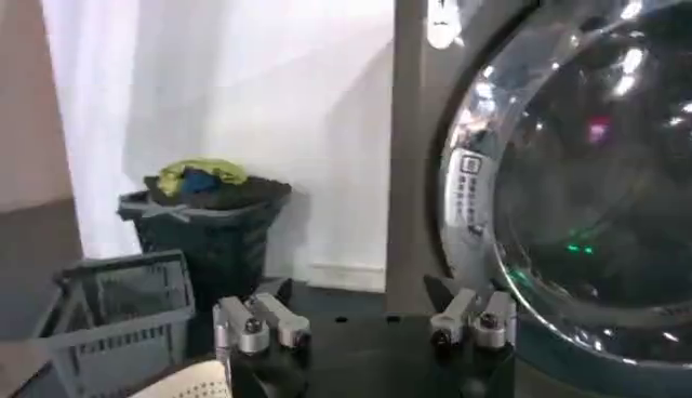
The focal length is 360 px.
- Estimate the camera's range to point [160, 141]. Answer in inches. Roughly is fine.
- 56 inches
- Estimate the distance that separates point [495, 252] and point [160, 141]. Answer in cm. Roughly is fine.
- 137 centimeters
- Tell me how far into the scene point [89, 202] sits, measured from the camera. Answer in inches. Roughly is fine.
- 62 inches
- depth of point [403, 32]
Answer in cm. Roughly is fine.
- 48 centimeters
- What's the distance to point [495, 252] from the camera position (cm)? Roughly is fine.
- 45 centimeters
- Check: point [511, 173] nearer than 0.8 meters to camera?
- yes
